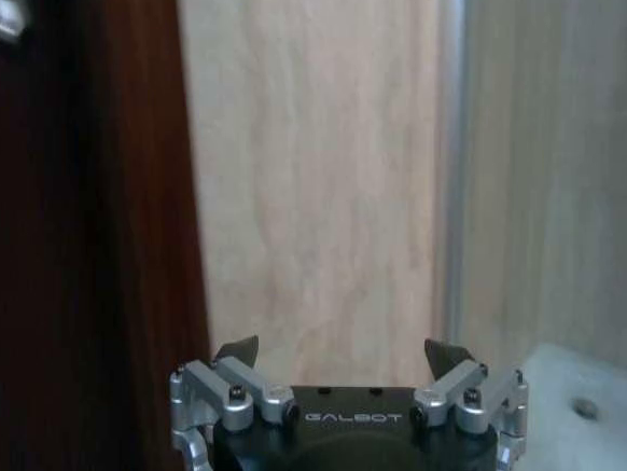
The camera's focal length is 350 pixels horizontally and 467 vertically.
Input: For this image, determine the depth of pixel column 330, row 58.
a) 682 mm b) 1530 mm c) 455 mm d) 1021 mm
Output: c
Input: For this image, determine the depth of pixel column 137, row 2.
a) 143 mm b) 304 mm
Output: b
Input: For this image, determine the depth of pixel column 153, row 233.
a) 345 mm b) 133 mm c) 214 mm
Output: a
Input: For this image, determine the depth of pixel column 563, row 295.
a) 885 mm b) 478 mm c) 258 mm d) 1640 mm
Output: a
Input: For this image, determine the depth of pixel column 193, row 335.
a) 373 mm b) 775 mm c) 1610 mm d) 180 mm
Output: a
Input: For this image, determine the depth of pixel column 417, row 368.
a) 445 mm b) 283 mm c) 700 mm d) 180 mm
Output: c
